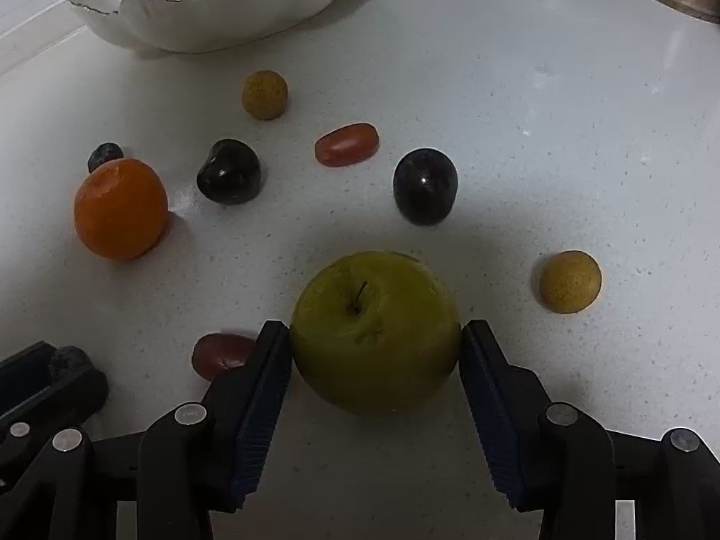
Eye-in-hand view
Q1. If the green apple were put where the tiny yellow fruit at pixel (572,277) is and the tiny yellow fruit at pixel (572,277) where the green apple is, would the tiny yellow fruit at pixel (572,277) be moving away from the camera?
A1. no

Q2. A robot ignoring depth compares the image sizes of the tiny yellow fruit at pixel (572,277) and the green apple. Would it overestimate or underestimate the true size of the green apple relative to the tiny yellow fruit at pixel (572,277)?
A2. overestimate

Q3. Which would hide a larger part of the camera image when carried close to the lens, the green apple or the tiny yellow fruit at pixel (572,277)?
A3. the green apple

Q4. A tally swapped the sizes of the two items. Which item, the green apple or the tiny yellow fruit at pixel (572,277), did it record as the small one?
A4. the green apple

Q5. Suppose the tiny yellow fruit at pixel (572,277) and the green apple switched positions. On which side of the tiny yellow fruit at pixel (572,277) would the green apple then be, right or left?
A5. right

